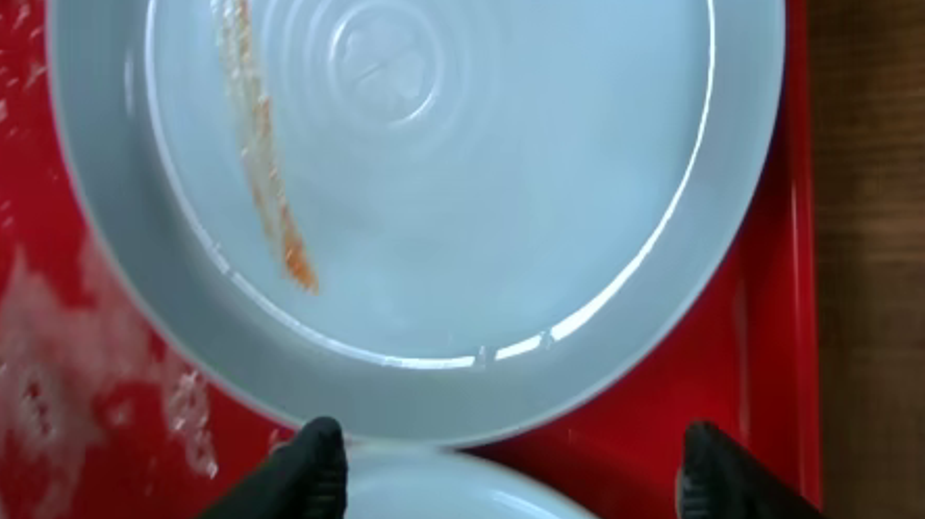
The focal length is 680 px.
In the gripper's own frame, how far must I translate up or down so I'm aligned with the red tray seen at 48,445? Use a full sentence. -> For the arm to point straight at the red tray seen at 48,445, its up/down shift in the gripper frame is 98 mm down.
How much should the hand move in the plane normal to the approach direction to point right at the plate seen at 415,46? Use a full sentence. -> The alignment correction needed for the plate seen at 415,46 in the end effector's frame is 26 mm left and 35 mm up.
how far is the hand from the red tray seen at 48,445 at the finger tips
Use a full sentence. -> Measured from the fingertips, the red tray is 210 mm away.
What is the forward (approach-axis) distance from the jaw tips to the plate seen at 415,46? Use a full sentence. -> The approach-axis offset between the TCP and the plate seen at 415,46 is 103 mm.
